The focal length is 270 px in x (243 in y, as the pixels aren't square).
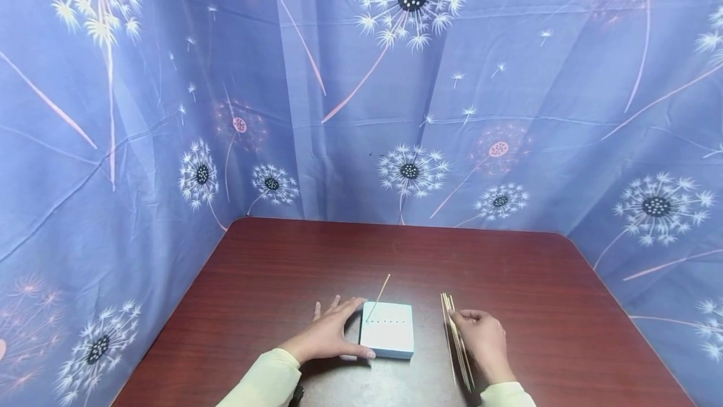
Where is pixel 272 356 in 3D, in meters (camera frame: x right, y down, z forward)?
(-0.131, 0.262, 0.415)

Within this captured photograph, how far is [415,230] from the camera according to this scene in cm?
82.6

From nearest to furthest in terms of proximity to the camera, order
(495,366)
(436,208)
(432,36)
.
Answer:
(495,366)
(432,36)
(436,208)

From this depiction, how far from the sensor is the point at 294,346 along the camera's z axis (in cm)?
43.0

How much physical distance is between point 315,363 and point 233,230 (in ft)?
1.521

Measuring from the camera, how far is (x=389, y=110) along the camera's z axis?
56.8cm

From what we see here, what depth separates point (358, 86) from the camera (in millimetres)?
538

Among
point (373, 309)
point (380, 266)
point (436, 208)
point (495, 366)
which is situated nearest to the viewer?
point (495, 366)

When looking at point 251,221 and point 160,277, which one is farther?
point 251,221

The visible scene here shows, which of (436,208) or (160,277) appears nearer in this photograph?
(160,277)

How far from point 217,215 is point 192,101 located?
1.015 ft

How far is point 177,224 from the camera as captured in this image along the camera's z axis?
1.698ft

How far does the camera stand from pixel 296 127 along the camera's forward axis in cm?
59.9

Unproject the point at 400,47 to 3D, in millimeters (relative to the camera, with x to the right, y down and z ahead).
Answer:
(76, -312, 485)

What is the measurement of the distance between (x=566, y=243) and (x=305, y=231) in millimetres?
763

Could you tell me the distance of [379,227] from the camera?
0.822m

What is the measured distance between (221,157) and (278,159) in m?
0.153

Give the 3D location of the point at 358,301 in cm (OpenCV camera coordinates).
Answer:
(0.2, 22.3, 54.9)

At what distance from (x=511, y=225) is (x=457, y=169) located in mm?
319

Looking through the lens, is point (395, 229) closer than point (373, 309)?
No

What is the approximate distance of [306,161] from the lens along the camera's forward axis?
669 millimetres

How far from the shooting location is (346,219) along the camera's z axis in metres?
0.811

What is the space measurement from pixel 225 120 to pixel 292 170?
202mm
